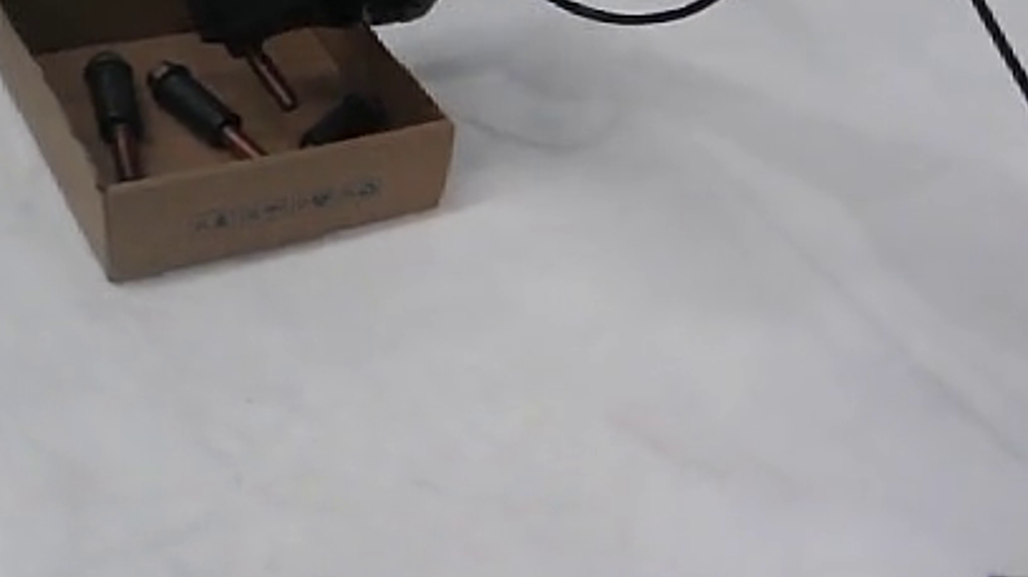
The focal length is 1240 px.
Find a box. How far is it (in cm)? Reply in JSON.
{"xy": [217, 220], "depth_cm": 48.7}
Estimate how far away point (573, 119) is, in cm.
61.8
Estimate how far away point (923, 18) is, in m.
0.768
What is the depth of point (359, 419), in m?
0.476
